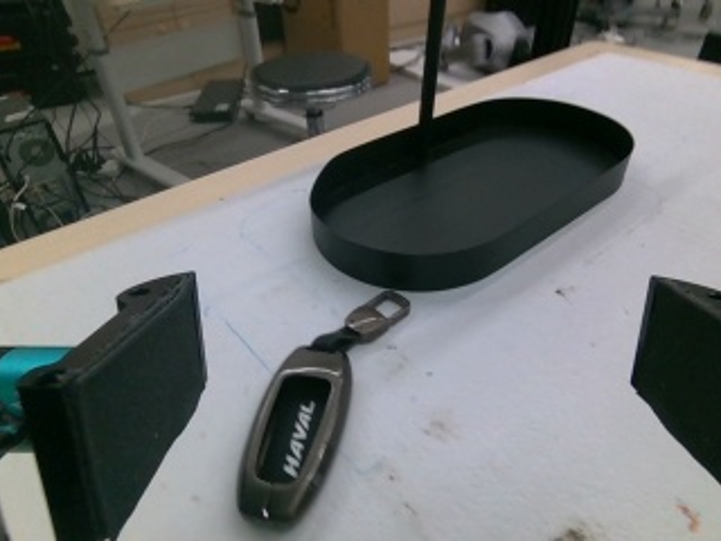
- Could you estimate how far the key fob @ (300, 436) is from the camera?
[A] 36 cm [B] 21 cm [C] 13 cm [D] 61 cm
- [B]
- How far is the point at (176, 298) from me, looking through this camera?
[A] 29 cm [B] 9 cm [C] 16 cm [D] 5 cm
- [B]
- Which of the point at (154, 314) and the point at (19, 224) is at the greater distance from the camera?
[A] the point at (154, 314) [B] the point at (19, 224)
- [B]
- Depth to the point at (528, 472), please.
[A] 21 cm [B] 206 cm [C] 97 cm [D] 45 cm
- [A]
- Say the depth of the point at (25, 136).
[A] 74 cm [B] 137 cm
- [B]
- If I'm looking through this camera, how far away is the point at (208, 433)?
[A] 41 cm [B] 23 cm
- [B]
- What is the depth value of the point at (158, 497)?
[A] 21 cm [B] 41 cm [C] 78 cm [D] 151 cm
- [A]
- So how far is the key fob @ (300, 436) from the point at (25, 136)?
[A] 320 cm [B] 154 cm [C] 222 cm [D] 461 cm
- [B]
